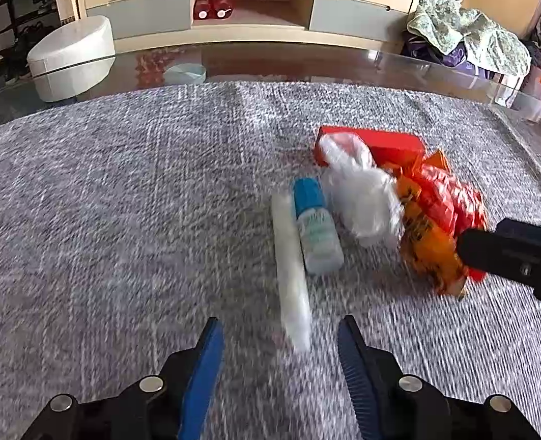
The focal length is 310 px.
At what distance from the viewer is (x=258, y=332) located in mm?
138

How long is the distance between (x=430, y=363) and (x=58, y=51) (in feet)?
3.67

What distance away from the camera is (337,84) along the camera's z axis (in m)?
0.28

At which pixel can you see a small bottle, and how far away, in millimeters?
(318, 234), 155 millimeters

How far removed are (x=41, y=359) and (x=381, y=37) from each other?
62.71 inches

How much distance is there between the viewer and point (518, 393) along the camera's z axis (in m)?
0.12

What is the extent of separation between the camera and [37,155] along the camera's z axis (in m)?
0.20

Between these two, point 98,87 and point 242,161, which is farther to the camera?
point 98,87

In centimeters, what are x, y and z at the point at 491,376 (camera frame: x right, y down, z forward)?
(12.4, 8.5, 12.7)

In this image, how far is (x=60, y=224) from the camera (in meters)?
0.16

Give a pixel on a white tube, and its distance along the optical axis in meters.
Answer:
(292, 275), 0.147 meters

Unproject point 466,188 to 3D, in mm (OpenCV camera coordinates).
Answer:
(106, -19, 146)

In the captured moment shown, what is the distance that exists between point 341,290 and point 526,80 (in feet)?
6.13

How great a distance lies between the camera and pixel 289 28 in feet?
3.93

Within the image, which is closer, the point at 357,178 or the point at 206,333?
the point at 206,333

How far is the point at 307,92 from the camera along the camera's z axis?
262 mm

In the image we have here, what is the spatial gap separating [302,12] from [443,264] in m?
1.46

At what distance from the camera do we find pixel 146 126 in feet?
0.72

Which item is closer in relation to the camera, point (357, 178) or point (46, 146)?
point (357, 178)

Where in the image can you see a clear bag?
[361,203]
